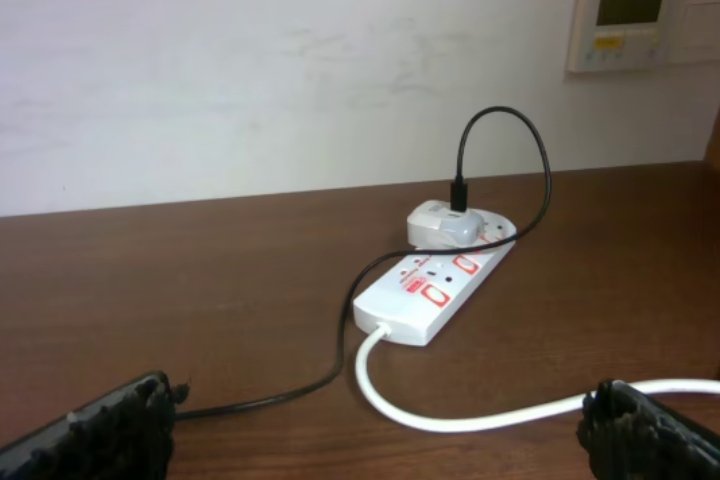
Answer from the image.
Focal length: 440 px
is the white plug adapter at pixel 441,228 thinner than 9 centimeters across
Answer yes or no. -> Yes.
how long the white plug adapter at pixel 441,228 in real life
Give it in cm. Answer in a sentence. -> Along its longest axis, the white plug adapter at pixel 441,228 measures 6.9 centimeters.
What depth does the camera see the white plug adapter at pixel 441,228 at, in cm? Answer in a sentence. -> The photo places the white plug adapter at pixel 441,228 at a depth of 39.3 centimeters.
